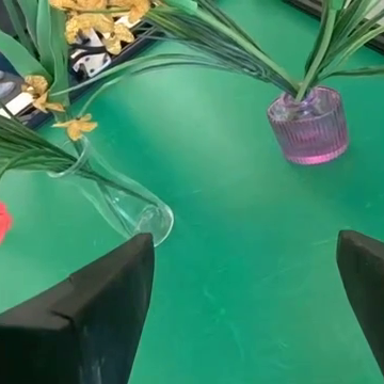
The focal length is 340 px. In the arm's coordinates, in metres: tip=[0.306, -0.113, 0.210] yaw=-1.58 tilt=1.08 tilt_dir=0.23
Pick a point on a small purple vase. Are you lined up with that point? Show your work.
Small purple vase: pixel (308, 127)
Going straight down, the gripper lands at: (334, 367)
Gap right in the picture ≈ 0.025 m (measured in the arm's xy plane; from this camera angle, the point appears left of the landing spot)
Gap up in the picture ≈ 0.190 m
Picture right, in the arm's axes = (cos(yaw), sin(yaw)) = (cos(-1.58), sin(-1.58)) = (-0.009, -1.000)
Picture up, in the arm's axes = (-sin(yaw), cos(yaw)) = (1.000, -0.009)
Move = gap right × picture right + gap up × picture up = 0.025 × (-0.009, -1.000) + 0.190 × (1.000, -0.009) = (0.190, -0.027) m
New position = tip + move = (0.306, -0.113) + (0.190, -0.027) = (0.496, -0.140) m
Length of the move = √(0.190² + (-0.027)²) = 0.192 m
Lined up (within 0.02 m)? 0.192 ≥ 0.02, so no
